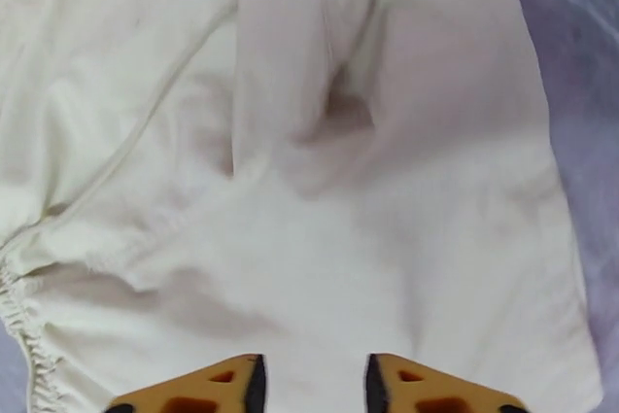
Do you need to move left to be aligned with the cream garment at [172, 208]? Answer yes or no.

yes

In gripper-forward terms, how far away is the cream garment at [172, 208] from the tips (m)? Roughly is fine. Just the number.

0.14

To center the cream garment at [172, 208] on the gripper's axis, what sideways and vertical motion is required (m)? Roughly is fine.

0.09 left / 0.04 down

